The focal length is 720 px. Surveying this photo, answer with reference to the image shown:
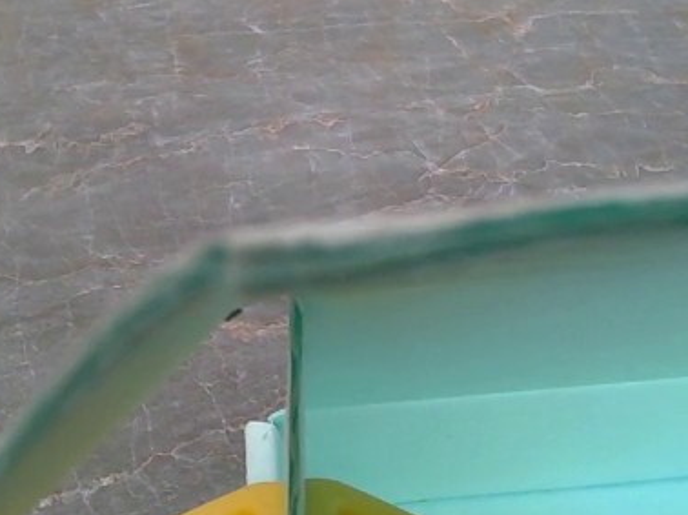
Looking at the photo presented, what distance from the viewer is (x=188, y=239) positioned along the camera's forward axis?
0.252 meters

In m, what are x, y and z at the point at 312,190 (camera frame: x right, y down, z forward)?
(-0.013, -0.026, 0.275)

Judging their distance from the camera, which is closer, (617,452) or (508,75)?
(617,452)

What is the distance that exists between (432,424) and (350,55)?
24.6 centimetres

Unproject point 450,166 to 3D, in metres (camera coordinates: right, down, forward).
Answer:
(0.042, -0.036, 0.289)

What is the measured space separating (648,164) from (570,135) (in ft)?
0.107

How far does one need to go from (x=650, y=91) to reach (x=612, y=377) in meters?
0.236

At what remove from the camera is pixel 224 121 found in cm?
30.8

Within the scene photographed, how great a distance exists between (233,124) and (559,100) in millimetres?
145

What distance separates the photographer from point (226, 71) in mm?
339

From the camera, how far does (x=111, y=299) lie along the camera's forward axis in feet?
0.756

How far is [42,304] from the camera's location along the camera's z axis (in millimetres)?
227

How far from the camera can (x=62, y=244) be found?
9.78 inches

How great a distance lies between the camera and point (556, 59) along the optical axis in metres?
0.355

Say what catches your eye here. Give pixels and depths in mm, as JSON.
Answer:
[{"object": "box", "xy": [568, 368], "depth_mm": 134}]

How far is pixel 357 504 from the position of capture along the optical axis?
85mm

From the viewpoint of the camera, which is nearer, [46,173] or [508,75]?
[46,173]
